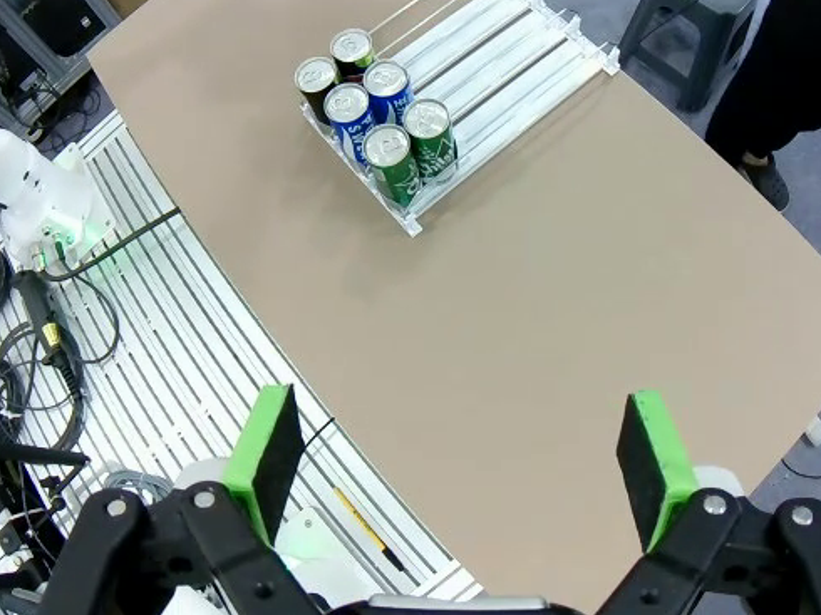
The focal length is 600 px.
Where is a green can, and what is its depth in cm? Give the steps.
Position in the image: (426, 119)
Endpoints: (412, 147), (453, 132)
Size in the image = sqrt((453 - 412)**2 + (147 - 132)**2) = 44 px
True size ~ 4.8 cm
Depth = focal length * true size / size in the image = 600 * 4.8 / 44 = 65.5 cm
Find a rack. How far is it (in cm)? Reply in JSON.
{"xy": [505, 59], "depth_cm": 82.6}
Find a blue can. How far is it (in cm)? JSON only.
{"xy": [386, 81], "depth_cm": 66.7}
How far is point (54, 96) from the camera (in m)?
1.826
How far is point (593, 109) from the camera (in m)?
0.790
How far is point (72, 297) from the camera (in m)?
0.906
